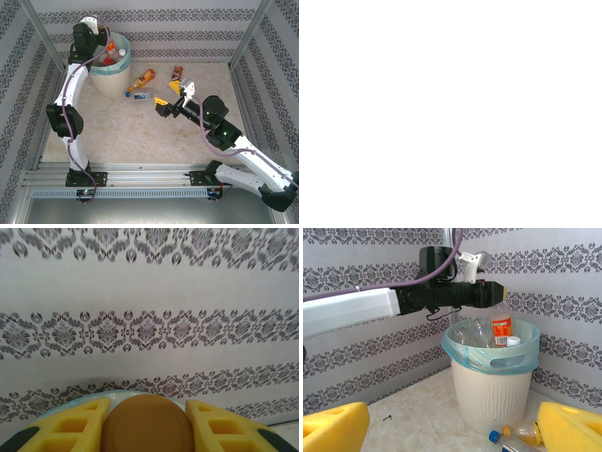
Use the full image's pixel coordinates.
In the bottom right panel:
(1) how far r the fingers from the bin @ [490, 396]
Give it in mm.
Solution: approx. 415 millimetres
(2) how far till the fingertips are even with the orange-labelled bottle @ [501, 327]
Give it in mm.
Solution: approx. 392 millimetres
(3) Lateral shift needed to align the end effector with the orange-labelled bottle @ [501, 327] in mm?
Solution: 133 millimetres right
